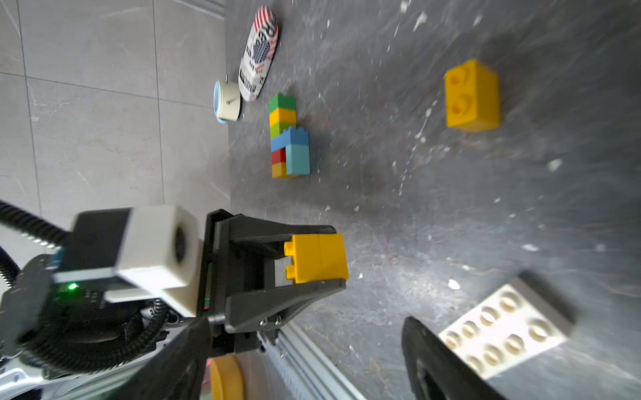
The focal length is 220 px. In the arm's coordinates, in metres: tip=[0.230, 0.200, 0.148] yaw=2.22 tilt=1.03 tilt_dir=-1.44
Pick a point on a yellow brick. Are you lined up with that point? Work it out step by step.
Yellow brick: at (317, 258)
Where the gripper would land if lowered vertically: (459, 268)
Offset right in the image ~ -0.052 m
Offset up in the image ~ 0.009 m
Image right, in the arm's axes = (cos(yaw), sin(yaw)) = (cos(2.22), sin(2.22)) = (-0.605, 0.797)
Image up, in the arm's axes = (-sin(yaw), cos(yaw)) = (-0.797, -0.605)
Move = offset right * image right + offset up * image up = -0.052 * (-0.605, 0.797) + 0.009 * (-0.797, -0.605) = (0.024, -0.047) m
Target = tip + move = (0.230, 0.200) + (0.024, -0.047) = (0.254, 0.153) m
Distance to move = sqrt(0.024**2 + (-0.047)**2) = 0.053 m
Lined up (within 0.02 m)? 0.053 >= 0.02, so no
